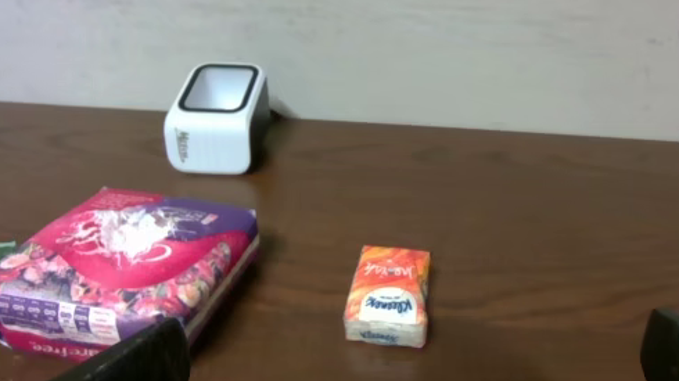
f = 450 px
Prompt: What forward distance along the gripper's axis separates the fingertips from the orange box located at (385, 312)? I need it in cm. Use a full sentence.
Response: The fingertips would draw level with the orange box located at (385, 312) after a forward move of 15.7 cm.

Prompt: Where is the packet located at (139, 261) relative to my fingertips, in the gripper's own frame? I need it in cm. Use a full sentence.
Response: Shift 16.7 cm to the left, 8.2 cm down and 16.0 cm forward.

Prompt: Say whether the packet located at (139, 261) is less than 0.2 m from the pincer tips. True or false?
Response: false

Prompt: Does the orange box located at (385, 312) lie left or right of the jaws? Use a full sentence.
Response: Compared with the jaws, the orange box located at (385, 312) is off to the left.

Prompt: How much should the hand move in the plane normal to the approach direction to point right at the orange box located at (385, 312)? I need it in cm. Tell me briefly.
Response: It's 1.5 cm to the left and 11.8 cm down.

